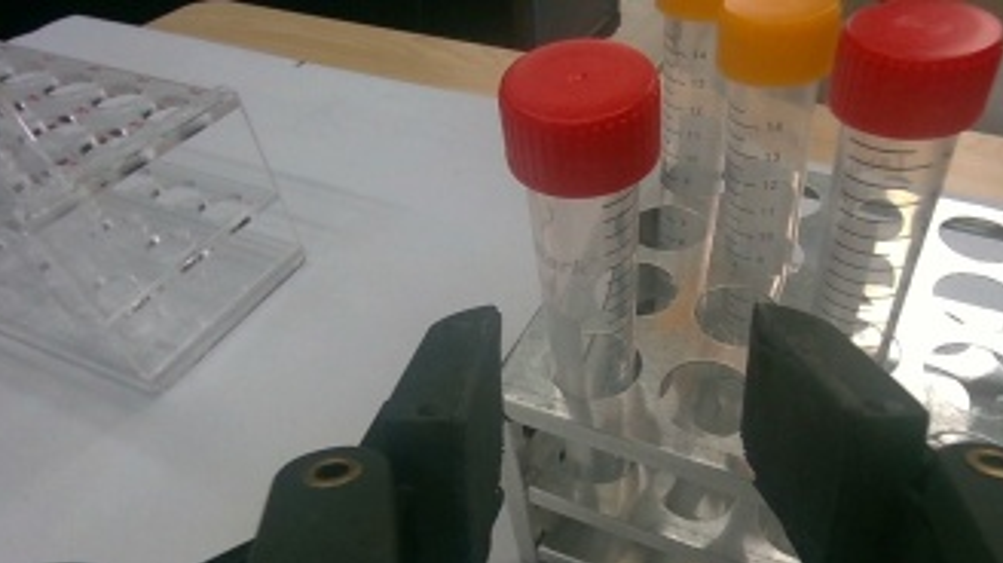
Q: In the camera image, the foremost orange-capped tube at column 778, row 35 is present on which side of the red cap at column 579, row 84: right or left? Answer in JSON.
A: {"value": "right"}
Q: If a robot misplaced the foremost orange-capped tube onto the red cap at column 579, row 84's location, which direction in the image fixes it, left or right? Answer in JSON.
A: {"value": "right"}
